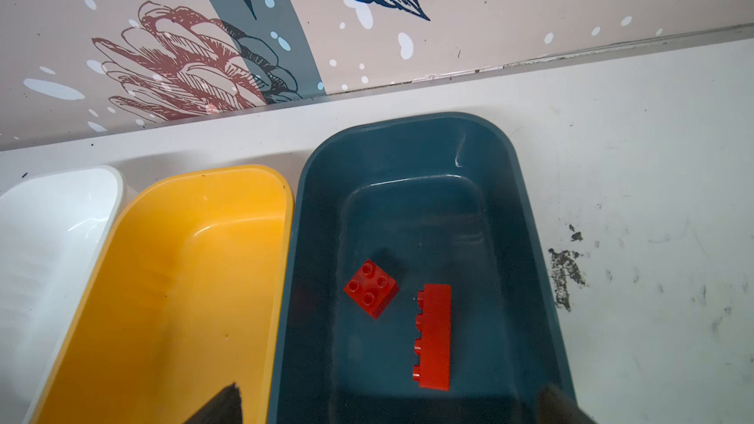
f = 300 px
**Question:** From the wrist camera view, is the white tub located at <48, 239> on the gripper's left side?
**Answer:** Yes.

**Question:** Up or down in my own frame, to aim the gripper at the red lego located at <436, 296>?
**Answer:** Down.

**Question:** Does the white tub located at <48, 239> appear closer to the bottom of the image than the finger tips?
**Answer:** No.

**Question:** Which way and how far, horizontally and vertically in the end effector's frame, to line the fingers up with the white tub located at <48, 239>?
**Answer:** 374 mm to the left, 68 mm down.

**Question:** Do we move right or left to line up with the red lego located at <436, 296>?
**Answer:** Right.

